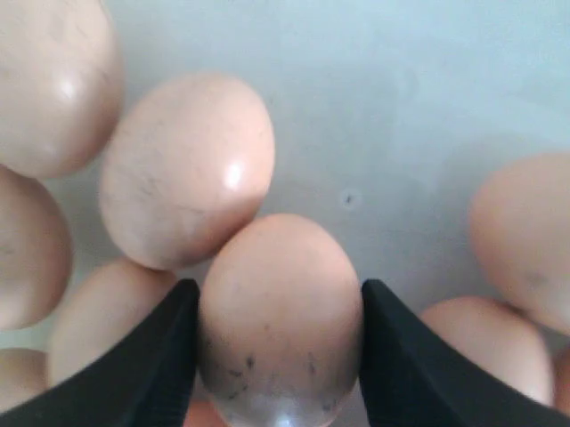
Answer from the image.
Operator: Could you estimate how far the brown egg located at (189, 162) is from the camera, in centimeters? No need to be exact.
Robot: 10 cm
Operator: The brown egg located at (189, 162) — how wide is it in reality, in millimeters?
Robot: 51 mm
